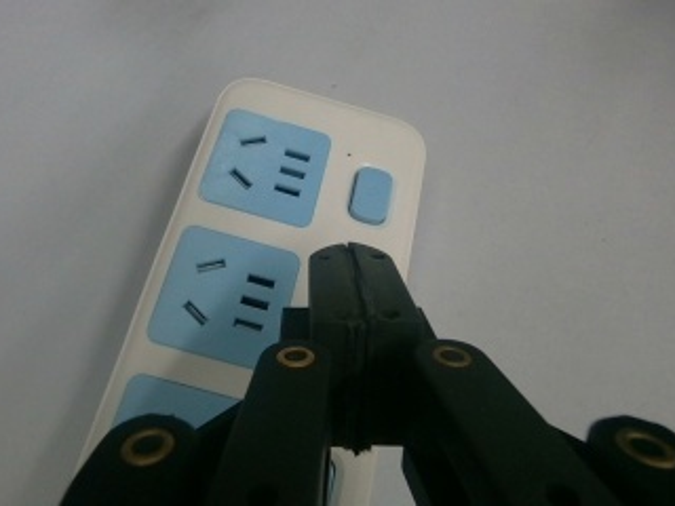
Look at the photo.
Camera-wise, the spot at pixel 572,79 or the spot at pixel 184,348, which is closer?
spot at pixel 184,348
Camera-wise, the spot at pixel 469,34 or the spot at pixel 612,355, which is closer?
spot at pixel 612,355
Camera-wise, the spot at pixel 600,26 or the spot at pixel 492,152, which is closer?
spot at pixel 492,152
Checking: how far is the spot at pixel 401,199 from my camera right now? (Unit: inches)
5.7
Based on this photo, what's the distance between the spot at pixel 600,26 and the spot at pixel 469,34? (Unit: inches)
2.8
